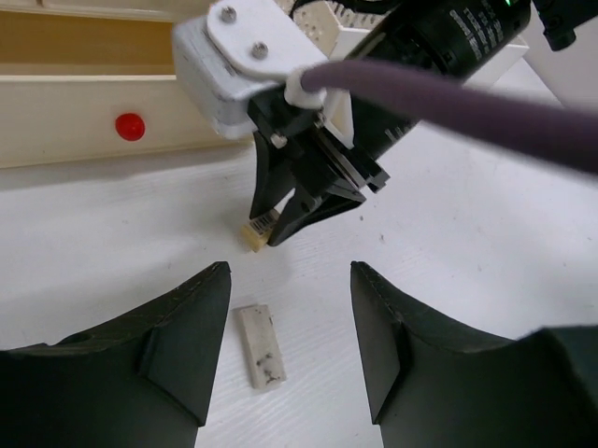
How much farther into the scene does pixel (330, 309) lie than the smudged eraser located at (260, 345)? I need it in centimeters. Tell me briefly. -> Just about 4 centimeters.
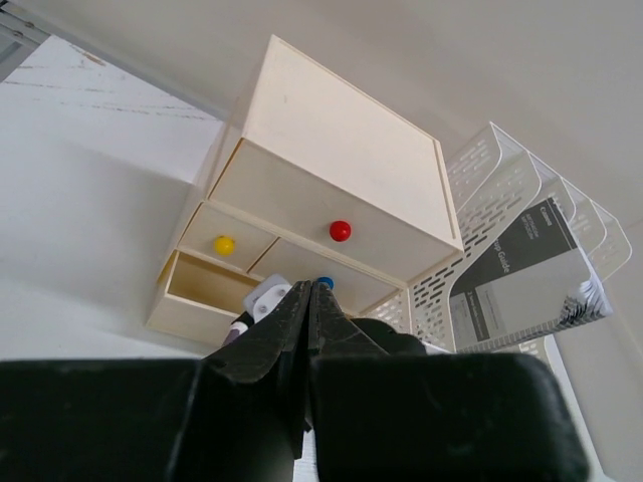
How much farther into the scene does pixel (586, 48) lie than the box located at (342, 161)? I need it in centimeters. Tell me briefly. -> Just about 23 centimeters.
